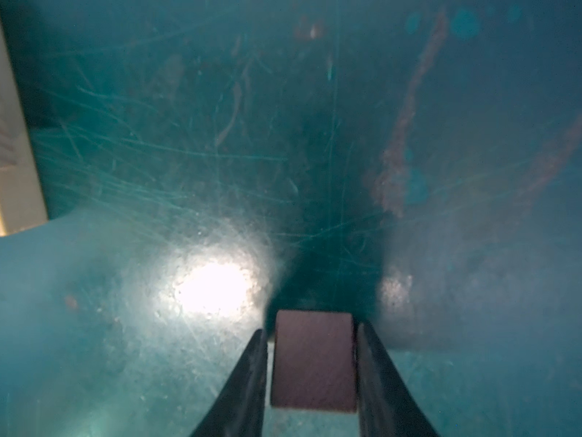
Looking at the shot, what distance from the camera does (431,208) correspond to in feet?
0.266

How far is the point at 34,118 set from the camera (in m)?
0.086

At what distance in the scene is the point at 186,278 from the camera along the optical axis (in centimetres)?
9.9

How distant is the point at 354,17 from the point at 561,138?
73 millimetres

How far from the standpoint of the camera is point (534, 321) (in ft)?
0.293

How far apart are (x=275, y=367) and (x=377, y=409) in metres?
0.035

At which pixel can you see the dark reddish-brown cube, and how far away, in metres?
(314, 363), 0.088 metres

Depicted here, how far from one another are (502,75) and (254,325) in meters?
0.116

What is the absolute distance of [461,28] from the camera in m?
0.065

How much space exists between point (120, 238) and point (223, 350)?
0.058 meters

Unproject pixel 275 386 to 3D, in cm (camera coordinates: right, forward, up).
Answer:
(-0.5, 8.6, -5.2)

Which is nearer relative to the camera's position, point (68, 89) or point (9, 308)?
point (68, 89)

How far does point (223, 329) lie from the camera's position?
104 millimetres

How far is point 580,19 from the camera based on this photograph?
0.201ft

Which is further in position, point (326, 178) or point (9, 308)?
point (9, 308)

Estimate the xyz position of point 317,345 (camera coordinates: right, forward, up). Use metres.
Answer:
(0.010, 0.089, -0.042)

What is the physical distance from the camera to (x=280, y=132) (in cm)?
7.9
